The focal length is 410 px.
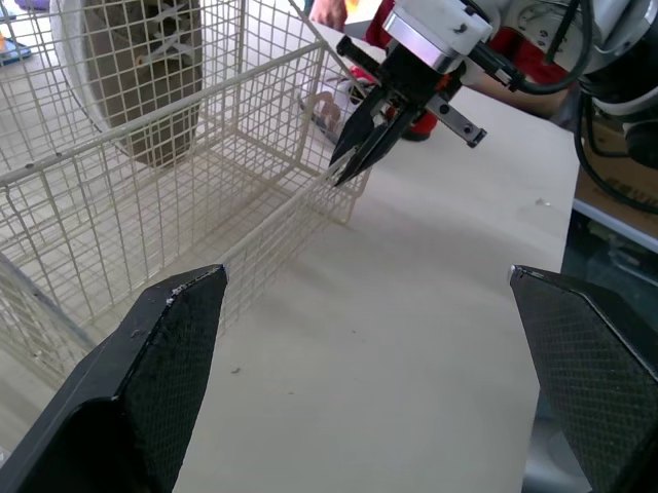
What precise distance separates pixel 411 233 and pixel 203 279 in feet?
1.031

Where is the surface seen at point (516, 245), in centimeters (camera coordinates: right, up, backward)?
(18.4, 0.0, -40.3)

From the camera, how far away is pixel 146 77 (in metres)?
0.290

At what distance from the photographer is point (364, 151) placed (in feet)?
0.956

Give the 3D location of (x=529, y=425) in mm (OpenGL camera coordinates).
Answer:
(132, -119, -267)

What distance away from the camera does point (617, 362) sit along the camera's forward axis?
0.209 feet

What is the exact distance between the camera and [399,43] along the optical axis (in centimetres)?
24.9

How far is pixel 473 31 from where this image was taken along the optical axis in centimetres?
22.3

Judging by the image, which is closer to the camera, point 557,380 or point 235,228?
point 557,380

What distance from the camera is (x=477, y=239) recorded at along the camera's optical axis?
39.7cm

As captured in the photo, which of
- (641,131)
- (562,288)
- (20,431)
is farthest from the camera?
(641,131)

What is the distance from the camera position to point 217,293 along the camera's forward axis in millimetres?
92

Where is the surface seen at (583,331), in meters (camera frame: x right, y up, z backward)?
(0.045, -0.015, -0.072)

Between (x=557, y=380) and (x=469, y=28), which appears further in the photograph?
(x=469, y=28)

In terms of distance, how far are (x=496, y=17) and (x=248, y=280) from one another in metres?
0.237

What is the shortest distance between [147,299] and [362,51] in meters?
0.233

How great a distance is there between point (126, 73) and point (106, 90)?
0.018 meters

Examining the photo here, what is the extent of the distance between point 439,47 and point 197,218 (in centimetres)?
22.0

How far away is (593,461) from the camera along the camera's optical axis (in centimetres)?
7.0

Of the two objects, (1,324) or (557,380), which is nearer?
(557,380)

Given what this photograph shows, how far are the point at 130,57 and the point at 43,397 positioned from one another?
0.722 ft

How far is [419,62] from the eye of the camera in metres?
0.249

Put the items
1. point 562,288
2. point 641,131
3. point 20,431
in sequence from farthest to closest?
point 641,131
point 20,431
point 562,288
